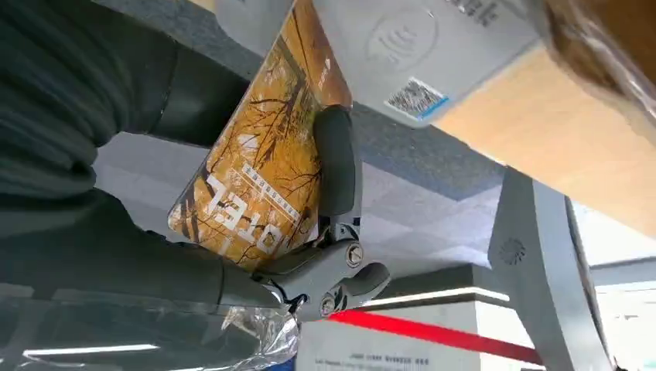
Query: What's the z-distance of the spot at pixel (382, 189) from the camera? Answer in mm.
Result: ~1957 millimeters
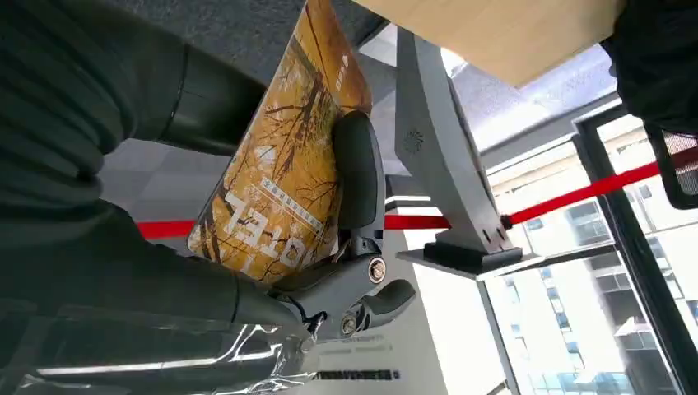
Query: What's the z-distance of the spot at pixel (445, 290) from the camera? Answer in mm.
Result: ~3432 millimeters
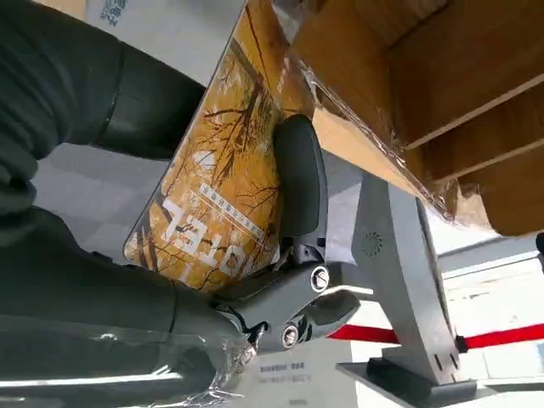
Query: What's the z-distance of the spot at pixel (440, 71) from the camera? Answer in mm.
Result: ~133 millimeters
